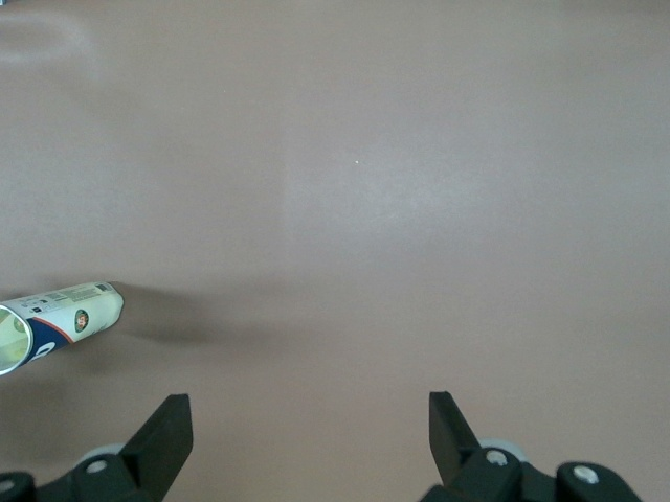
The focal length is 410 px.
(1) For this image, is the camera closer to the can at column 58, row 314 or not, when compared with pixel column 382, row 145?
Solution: Yes.
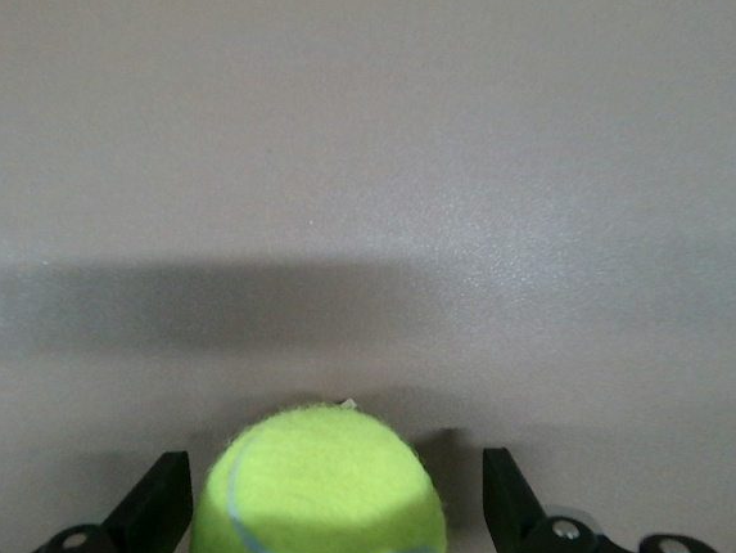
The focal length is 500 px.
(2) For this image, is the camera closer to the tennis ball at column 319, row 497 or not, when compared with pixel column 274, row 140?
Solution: Yes.
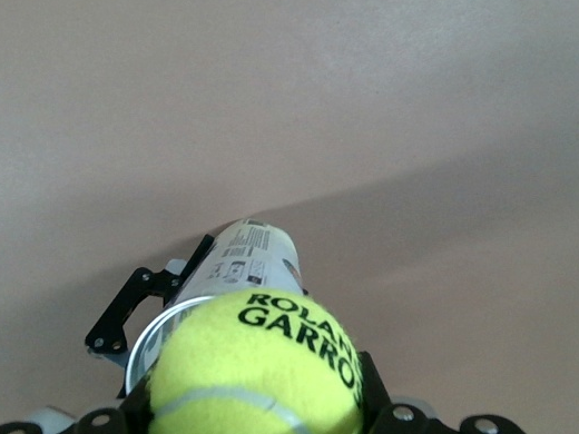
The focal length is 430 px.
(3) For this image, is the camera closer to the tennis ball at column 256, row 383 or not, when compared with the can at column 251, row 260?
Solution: Yes.
